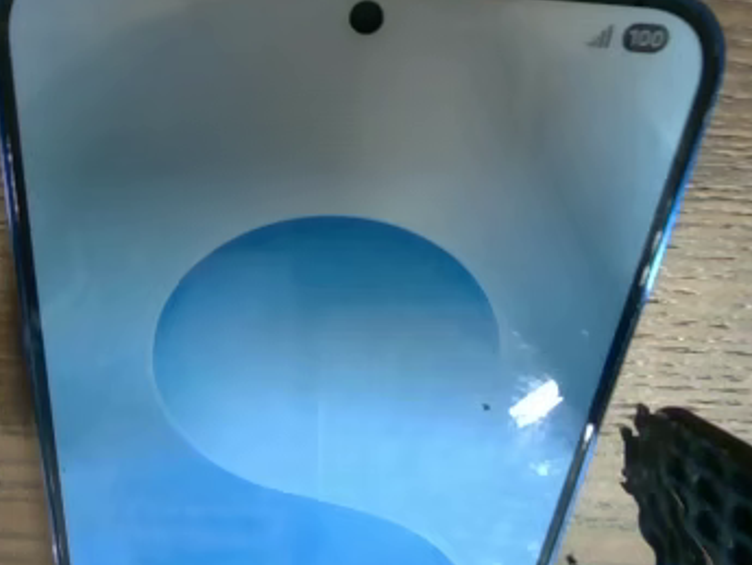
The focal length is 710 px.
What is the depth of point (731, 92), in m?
0.086
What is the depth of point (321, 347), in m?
0.089
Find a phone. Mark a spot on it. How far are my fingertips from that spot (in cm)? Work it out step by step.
Where the fingertips would meet: at (312, 439), depth: about 9.5 cm
Phone: at (349, 153), depth: about 7.8 cm
Ahead = object depth - fingertip depth = 7.8 - 9.5 = -1.7 cm
Right of the fingertips: about 0.4 cm
Down from the fingertips: about -3.8 cm
Distance = sqrt(ahead^2 + right^2 + down^2) = sqrt((-1.7)^2 + 0.4^2 + (-3.8)^2) = 4.2 cm
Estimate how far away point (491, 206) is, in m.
0.080
